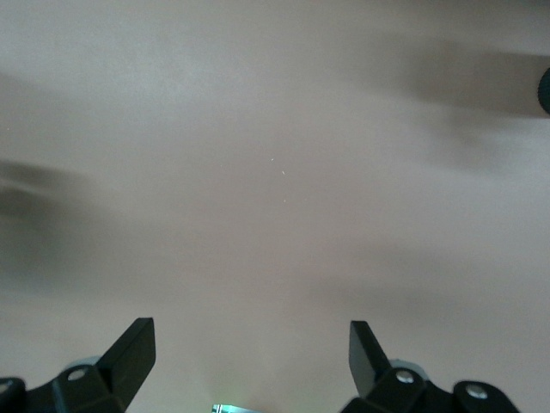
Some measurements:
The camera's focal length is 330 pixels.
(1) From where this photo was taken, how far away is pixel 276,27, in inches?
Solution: Around 21.2 inches
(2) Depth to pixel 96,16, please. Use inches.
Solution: Around 21.6 inches
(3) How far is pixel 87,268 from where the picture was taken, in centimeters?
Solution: Around 63.6 centimeters
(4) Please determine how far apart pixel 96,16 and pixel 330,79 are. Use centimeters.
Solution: Around 40.3 centimeters
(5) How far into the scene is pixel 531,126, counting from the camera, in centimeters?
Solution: Around 55.1 centimeters
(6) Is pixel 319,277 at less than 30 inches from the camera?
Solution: Yes
